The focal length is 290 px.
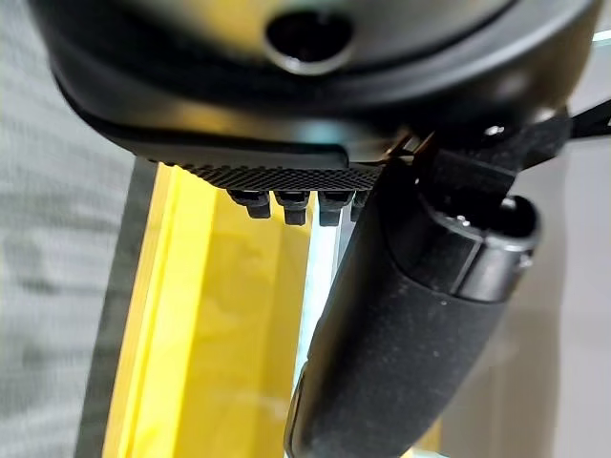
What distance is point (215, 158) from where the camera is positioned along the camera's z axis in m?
0.065

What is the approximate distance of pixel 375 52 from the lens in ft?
0.141

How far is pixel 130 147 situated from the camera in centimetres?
5.9

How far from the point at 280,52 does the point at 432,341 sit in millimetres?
65

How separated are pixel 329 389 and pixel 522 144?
7.5 centimetres

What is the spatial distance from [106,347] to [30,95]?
477 mm

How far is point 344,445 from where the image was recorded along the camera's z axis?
3.39 inches

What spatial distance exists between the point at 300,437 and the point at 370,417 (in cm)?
2.8

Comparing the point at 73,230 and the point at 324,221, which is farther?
the point at 73,230

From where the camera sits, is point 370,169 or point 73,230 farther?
point 73,230

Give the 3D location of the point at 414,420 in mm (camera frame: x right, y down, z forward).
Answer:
(26, 48, 78)

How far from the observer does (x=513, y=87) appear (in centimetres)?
4.7

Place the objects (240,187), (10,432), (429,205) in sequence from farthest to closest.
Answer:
(10,432) → (240,187) → (429,205)

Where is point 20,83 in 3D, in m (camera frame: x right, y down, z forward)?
(-0.485, -0.258, 0.455)

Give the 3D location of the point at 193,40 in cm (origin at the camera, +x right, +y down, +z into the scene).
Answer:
(-1.8, -2.9, 4.2)

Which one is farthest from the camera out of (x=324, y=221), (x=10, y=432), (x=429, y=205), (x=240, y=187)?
(x=10, y=432)

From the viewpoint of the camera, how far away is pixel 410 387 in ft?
0.241

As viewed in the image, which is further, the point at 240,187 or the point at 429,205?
the point at 240,187

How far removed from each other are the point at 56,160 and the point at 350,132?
0.664m

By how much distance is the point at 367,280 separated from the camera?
6.8 cm

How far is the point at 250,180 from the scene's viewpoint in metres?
0.087

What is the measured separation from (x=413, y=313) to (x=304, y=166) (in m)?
0.041

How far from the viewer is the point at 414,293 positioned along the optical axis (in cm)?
6.3
